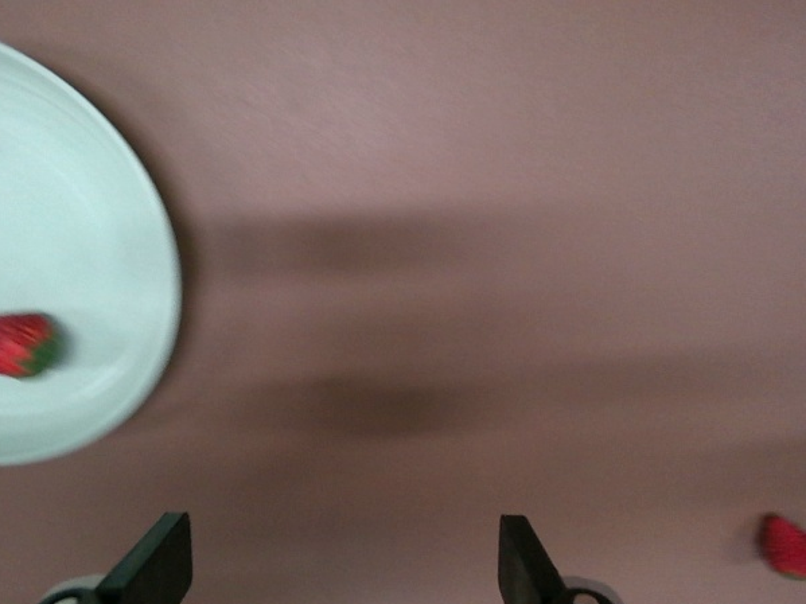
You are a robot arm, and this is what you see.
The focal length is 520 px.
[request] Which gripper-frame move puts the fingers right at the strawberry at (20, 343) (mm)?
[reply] Left by 159 mm; up by 48 mm; forward by 84 mm
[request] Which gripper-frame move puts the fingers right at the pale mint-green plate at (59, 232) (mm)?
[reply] Left by 143 mm; up by 101 mm; forward by 92 mm
